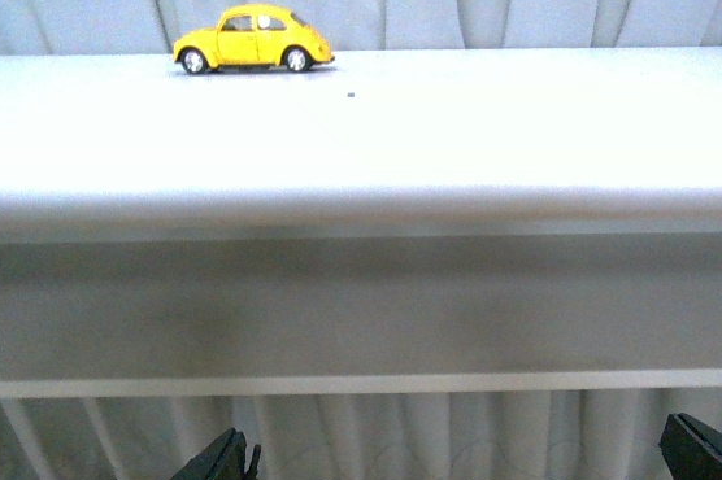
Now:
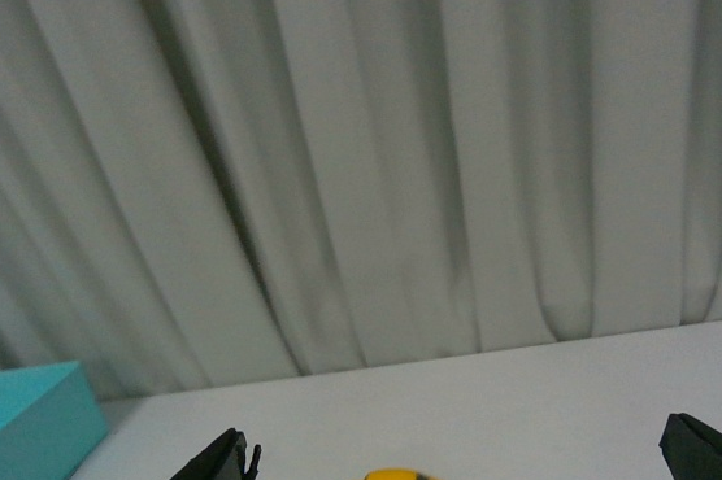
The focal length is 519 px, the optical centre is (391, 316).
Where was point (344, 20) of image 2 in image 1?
out of view
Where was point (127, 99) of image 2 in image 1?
out of view
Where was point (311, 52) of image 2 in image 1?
out of view
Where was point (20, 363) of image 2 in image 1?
out of view
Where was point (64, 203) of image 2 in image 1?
out of view
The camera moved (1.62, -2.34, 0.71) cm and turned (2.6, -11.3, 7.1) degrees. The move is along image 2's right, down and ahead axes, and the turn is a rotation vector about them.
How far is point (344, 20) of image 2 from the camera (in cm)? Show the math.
Same point in image 1: out of view, so can't triangulate
Estimated depth ≈ 43.6 cm
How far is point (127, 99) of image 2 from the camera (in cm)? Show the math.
Same point in image 1: out of view, so can't triangulate
Estimated depth ≈ 49.0 cm
